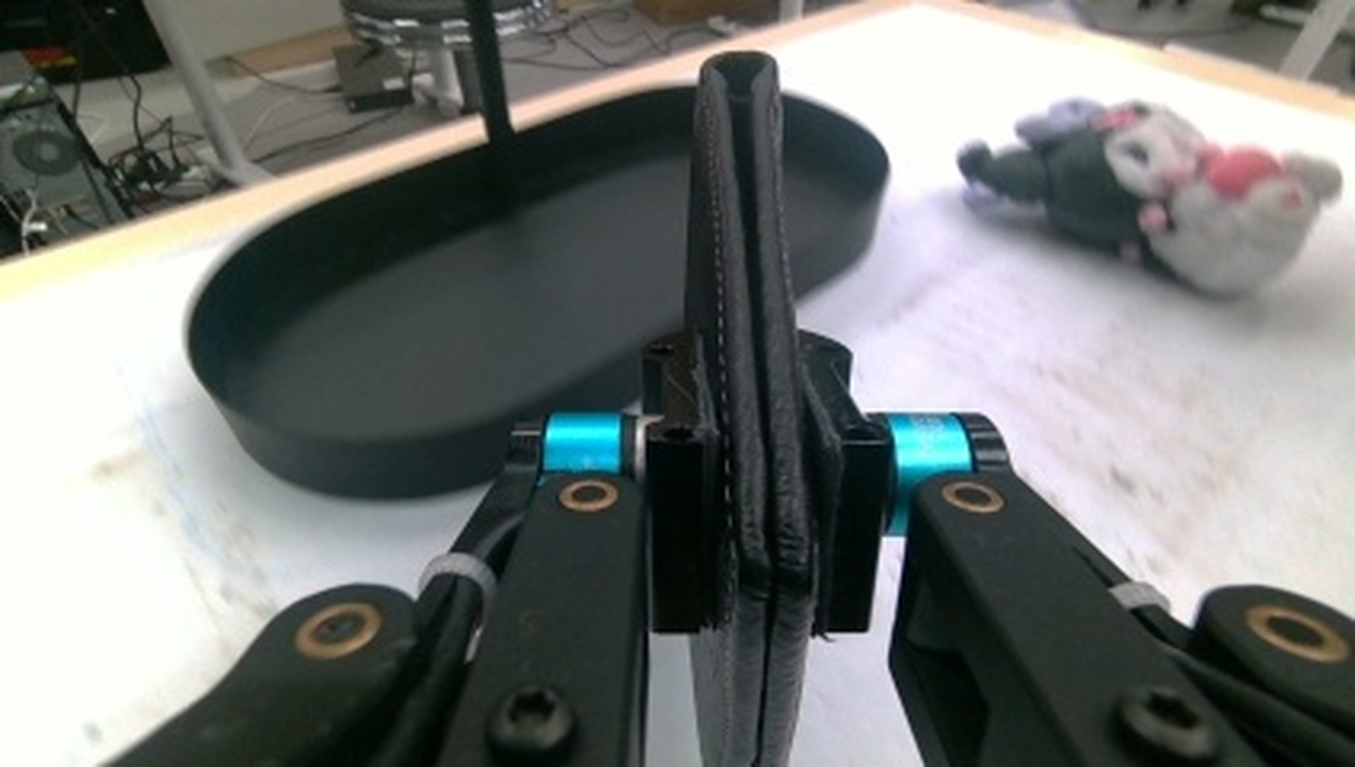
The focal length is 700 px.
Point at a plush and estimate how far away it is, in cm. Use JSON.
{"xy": [1196, 209], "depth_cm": 27.2}
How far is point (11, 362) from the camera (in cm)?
25.4
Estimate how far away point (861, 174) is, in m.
0.331
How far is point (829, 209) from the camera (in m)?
0.334
